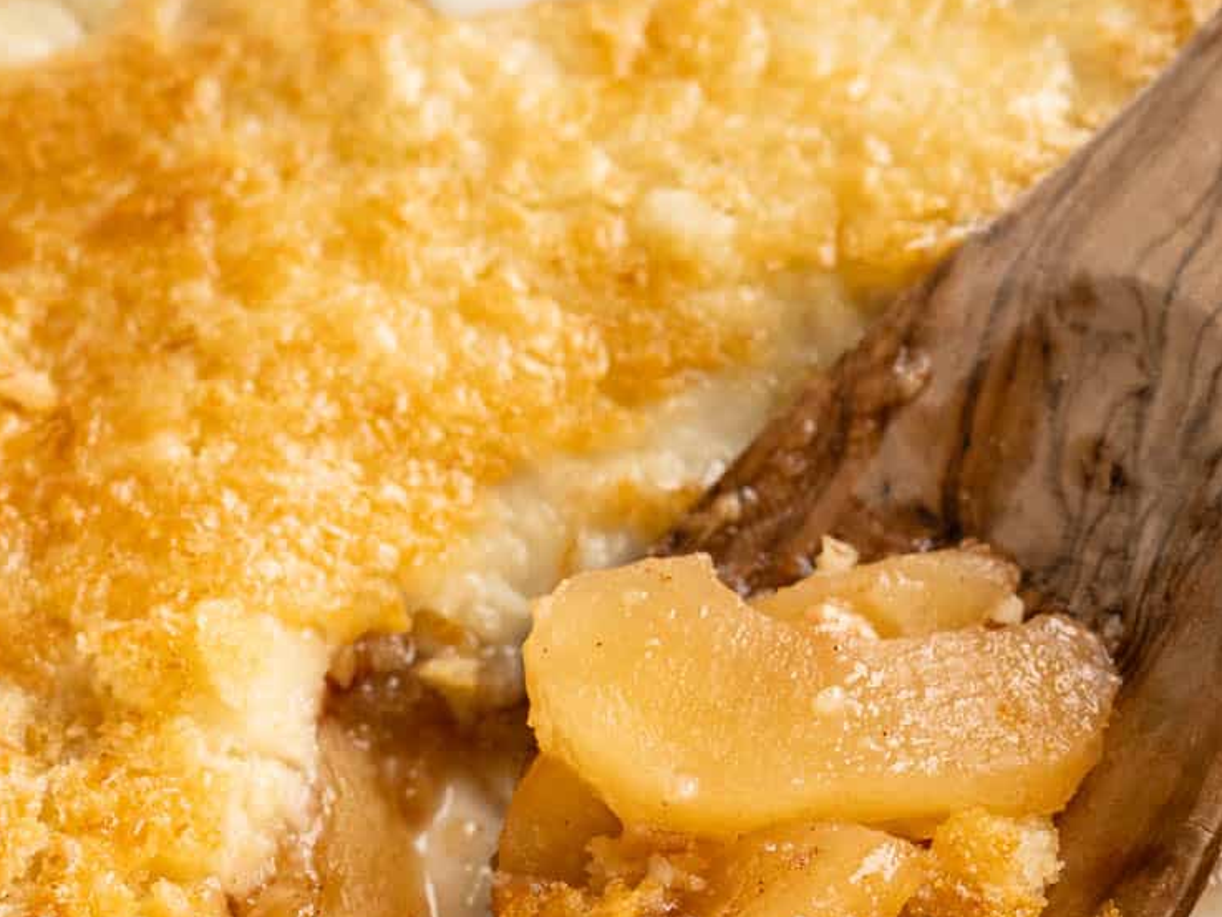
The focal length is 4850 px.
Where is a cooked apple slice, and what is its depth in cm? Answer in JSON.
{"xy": [801, 710], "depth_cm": 34.3}
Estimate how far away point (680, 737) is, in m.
0.343
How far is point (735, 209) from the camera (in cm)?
37.7
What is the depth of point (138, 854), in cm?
34.7
